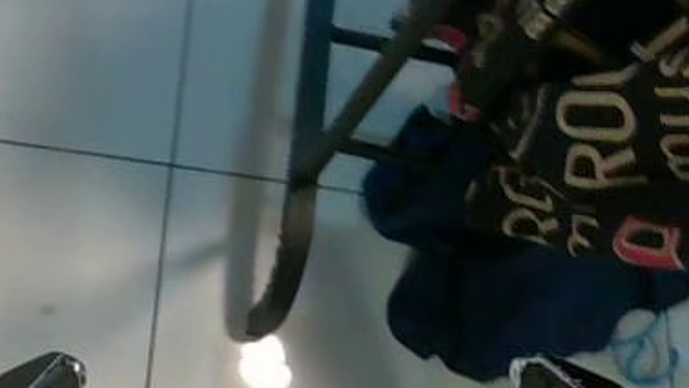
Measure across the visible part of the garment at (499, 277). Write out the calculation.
Real size ~ 28.4 cm
Edge pixels: (365, 184), (600, 347)
Apparent size = sqrt((600 - 365)**2 + (347 - 184)**2) = 286 px
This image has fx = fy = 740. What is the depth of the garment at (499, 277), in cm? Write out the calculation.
Depth = focal length * real size / apparent size = 740 * 28.4 / 286 = 73.5 cm
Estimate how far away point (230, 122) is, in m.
0.693
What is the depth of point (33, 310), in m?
0.624
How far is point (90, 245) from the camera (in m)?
0.645
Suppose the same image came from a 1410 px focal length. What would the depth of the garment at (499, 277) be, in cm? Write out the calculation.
Depth = focal length * real size / apparent size = 1410 * 28.4 / 286 = 140.0 cm
